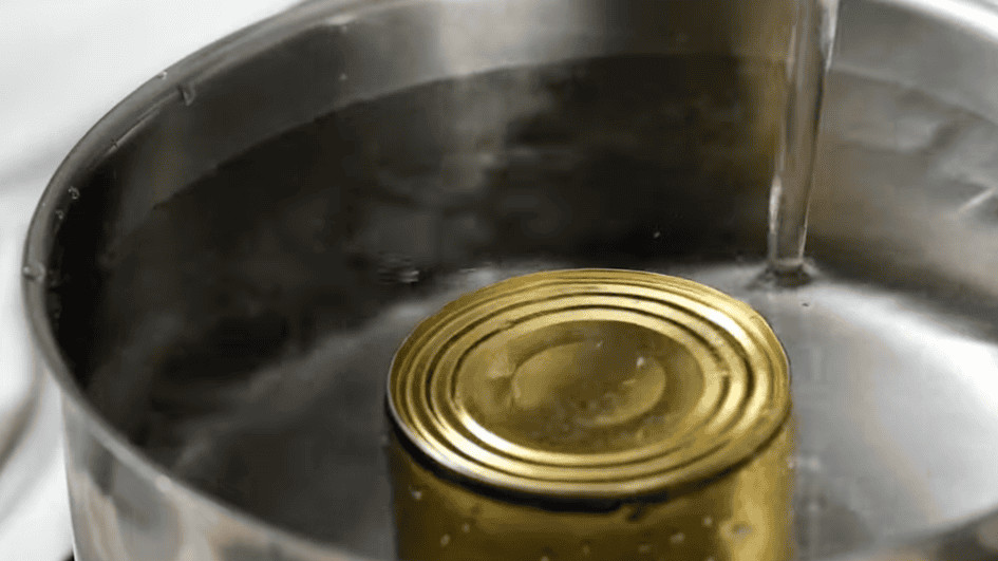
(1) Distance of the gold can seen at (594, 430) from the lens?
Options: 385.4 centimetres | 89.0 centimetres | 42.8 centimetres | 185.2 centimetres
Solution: 42.8 centimetres
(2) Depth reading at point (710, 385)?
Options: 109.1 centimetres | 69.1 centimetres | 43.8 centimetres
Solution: 43.8 centimetres
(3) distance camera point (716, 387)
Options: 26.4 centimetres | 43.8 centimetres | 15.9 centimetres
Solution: 43.8 centimetres
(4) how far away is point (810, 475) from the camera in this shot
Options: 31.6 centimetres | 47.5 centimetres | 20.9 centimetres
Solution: 47.5 centimetres
